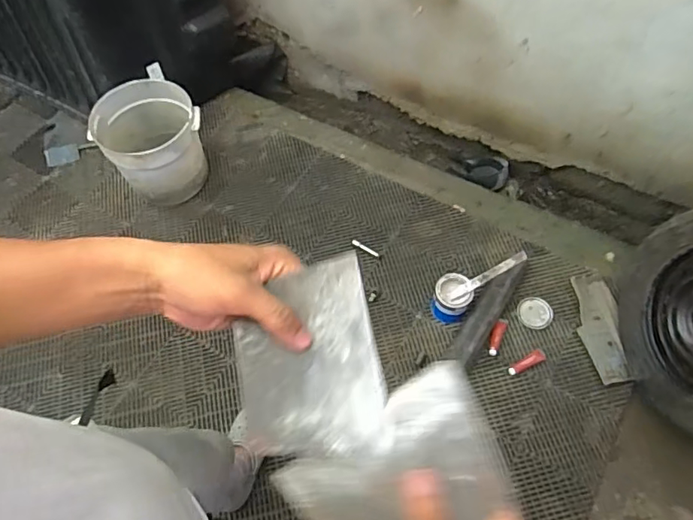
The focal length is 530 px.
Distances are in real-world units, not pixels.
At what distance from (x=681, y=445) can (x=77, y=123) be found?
2.27 m

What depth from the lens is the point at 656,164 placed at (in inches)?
65.14

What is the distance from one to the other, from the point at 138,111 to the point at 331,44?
753 mm

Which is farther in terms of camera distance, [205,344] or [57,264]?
[205,344]

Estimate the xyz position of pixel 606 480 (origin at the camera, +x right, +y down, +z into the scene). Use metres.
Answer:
(0.663, 0.563, 1.347)

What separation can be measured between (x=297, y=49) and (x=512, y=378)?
1.47 m

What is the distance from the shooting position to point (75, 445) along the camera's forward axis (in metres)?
0.36

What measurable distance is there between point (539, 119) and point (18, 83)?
6.438 feet

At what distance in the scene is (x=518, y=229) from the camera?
5.766ft

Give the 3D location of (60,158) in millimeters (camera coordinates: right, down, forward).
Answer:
(-1059, -377, 1954)

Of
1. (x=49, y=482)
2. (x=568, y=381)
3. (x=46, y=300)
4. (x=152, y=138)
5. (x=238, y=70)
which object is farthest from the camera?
(x=238, y=70)

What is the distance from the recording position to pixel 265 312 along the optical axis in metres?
0.37

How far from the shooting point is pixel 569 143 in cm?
175.8

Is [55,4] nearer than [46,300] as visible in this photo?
No

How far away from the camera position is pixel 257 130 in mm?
1992

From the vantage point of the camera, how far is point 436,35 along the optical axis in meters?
1.70

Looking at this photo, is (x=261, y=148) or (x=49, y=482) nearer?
(x=49, y=482)

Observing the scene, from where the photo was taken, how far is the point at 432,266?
65.81 inches

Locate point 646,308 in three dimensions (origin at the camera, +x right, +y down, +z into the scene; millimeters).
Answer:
(804, 130, 1413)

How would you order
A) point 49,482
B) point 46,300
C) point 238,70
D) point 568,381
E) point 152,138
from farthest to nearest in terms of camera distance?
point 238,70 > point 152,138 > point 568,381 > point 46,300 > point 49,482

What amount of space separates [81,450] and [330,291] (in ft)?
0.68

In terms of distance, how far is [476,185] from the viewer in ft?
6.19

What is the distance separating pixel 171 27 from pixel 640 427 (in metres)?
1.87
